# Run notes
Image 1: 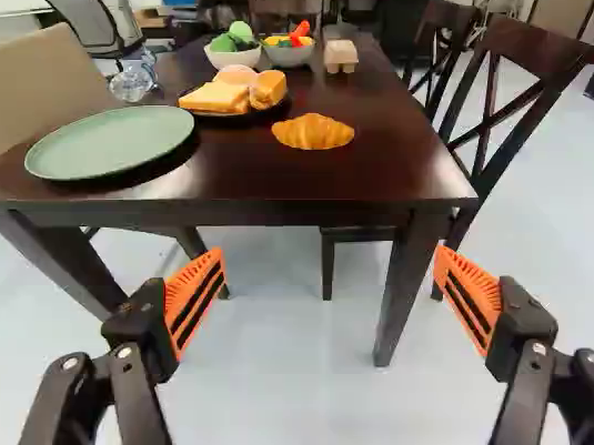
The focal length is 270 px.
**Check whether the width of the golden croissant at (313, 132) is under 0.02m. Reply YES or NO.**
NO

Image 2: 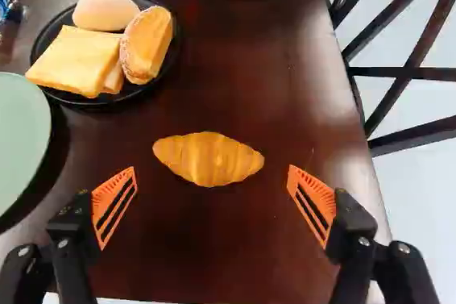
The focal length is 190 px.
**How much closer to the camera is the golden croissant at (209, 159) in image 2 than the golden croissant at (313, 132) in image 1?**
0.213m

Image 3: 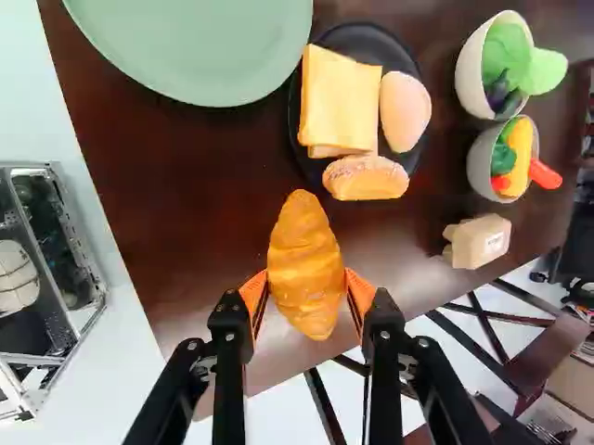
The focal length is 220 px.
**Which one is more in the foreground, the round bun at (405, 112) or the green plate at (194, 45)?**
the green plate

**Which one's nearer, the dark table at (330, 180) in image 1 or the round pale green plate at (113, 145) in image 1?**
the dark table

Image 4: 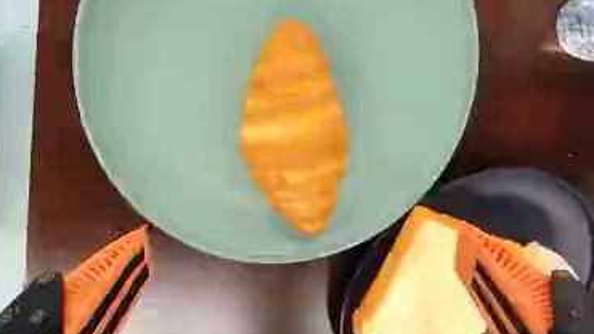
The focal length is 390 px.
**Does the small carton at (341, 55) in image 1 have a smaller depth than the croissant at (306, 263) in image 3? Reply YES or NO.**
NO

